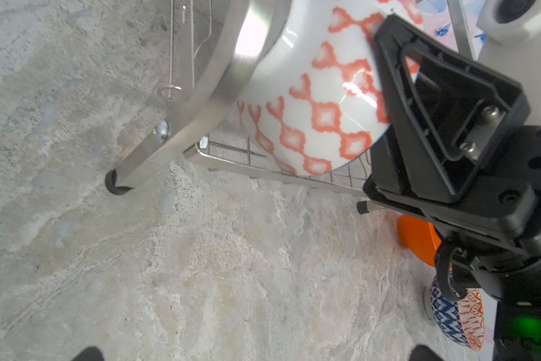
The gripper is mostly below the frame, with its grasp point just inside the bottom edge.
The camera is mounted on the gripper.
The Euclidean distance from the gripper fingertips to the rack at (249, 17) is 10.0 cm.
